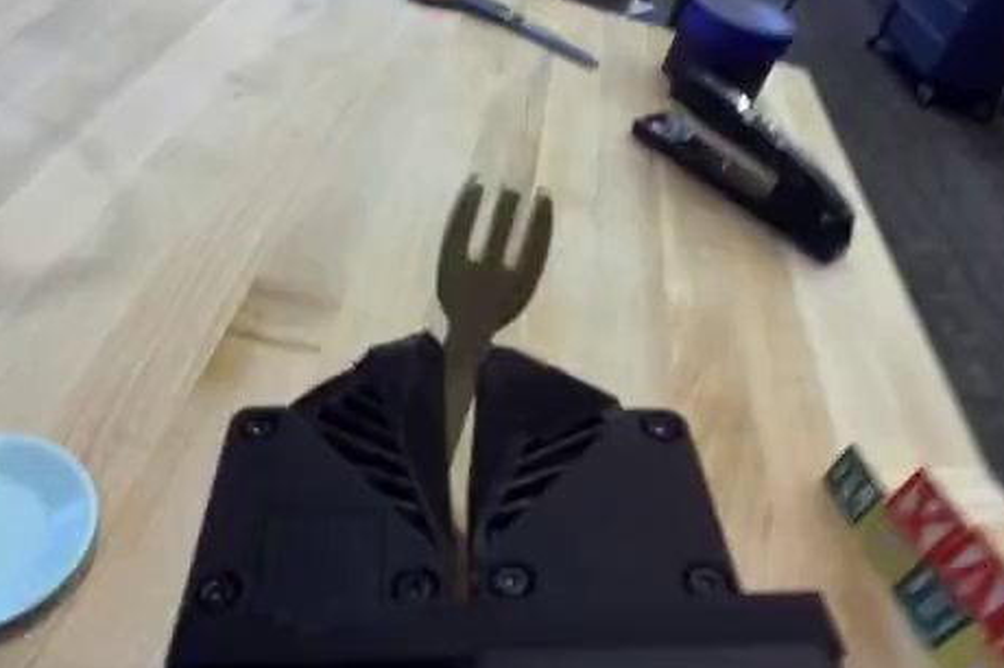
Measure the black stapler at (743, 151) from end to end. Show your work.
Actual size: about 15.8 cm
Opposite edges: (675, 106), (852, 225)
Apparent size = sqrt((852 - 675)^2 + (225 - 106)^2) = 213 px
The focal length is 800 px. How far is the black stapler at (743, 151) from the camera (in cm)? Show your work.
Distance = focal length * actual size / apparent size = 800 * 15.8 / 213 = 59.3 cm
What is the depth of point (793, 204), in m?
0.564
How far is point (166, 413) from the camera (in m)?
0.341
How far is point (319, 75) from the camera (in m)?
0.593
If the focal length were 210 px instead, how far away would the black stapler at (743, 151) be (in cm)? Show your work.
Distance = focal length * actual size / apparent size = 210 * 15.8 / 213 = 15.6 cm
